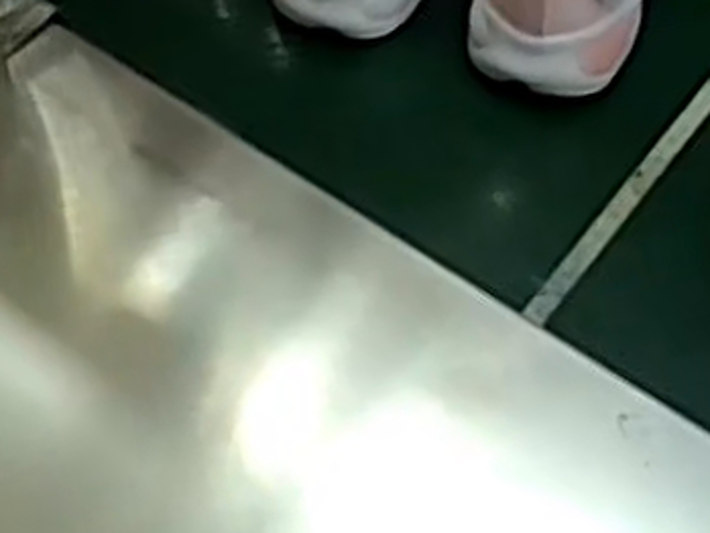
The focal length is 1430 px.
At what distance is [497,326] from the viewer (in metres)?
0.587

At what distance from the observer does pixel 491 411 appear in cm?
59.1

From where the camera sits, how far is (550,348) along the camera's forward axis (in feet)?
1.893

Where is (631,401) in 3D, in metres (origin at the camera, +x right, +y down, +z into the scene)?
(0.110, 0.053, 0.564)

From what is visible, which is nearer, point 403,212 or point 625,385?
point 625,385

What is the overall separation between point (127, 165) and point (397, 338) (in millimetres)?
162

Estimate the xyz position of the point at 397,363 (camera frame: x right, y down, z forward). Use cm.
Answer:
(1.9, 4.1, 61.5)

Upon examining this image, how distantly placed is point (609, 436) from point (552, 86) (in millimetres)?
186

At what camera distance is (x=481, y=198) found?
72.0cm

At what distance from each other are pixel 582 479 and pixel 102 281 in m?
0.253

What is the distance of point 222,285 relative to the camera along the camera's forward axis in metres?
0.660

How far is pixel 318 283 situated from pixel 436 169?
0.117 metres

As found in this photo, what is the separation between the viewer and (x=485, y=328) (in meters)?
0.590

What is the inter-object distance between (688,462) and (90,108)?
12.70 inches

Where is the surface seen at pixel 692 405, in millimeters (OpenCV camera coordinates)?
(138, 57, 580)

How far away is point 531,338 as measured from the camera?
1.905 ft

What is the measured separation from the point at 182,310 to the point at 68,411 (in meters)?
0.068

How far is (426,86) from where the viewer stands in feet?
2.342

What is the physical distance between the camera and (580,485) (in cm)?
57.1
